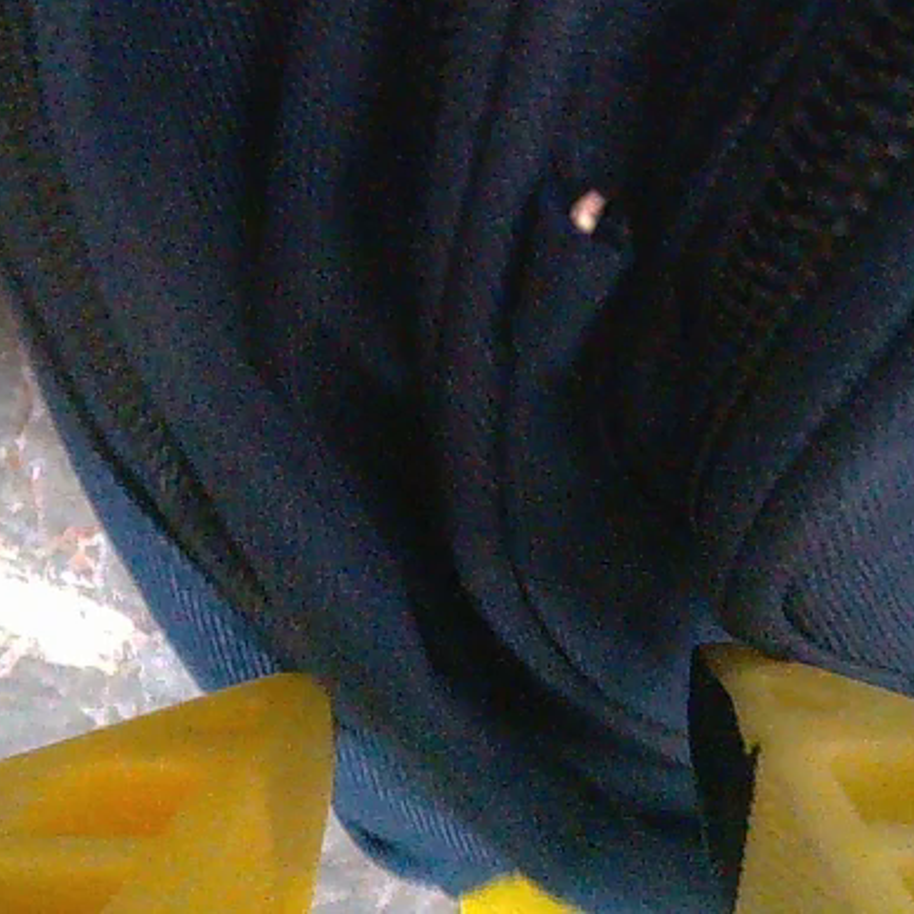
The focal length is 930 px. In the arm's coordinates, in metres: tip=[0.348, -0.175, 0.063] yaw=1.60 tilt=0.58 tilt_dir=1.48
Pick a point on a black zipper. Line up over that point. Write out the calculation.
Black zipper: pixel (865, 135)
Where the gripper would land: (476, 650)
Offset right in the image ≈ 0.022 m
Offset up in the image ≈ 0.056 m
Image right, in the arm's axes = (cos(yaw), sin(yaw)) = (cos(1.60), sin(1.60)) = (-0.029, 1.000)
Image up, in the arm's axes = (-sin(yaw), cos(yaw)) = (-1.000, -0.029)
Move = offset right × image right + offset up × image up = 0.022 × (-0.029, 1.000) + 0.056 × (-1.000, -0.029) = (-0.057, 0.020) m
Target = tip + move = (0.348, -0.175) + (-0.057, 0.020) = (0.291, -0.155) m
Length of the move = √((-0.057)² + 0.020²) = 0.060 m
Lined up before the move (within 0.02 m)? 0.060 ≥ 0.02, so no
